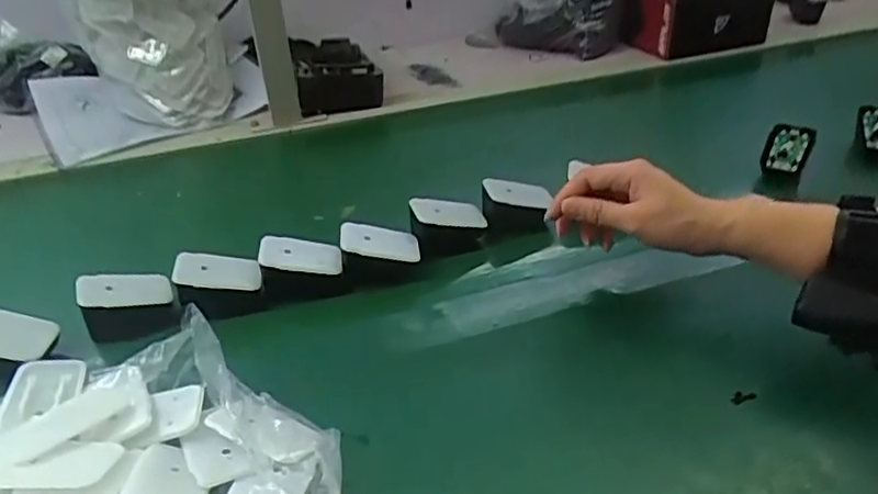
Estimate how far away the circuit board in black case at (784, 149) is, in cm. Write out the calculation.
Endpoints: (765, 144), (810, 152)
Real span ~ 4.8 cm
Span in the image = sqrt((810 - 765)**2 + (152 - 144)**2) = 46 px
Focal length ~ 660 px
Depth = focal length * real span / span in the image = 660 * 4.8 / 46 = 68.9 cm
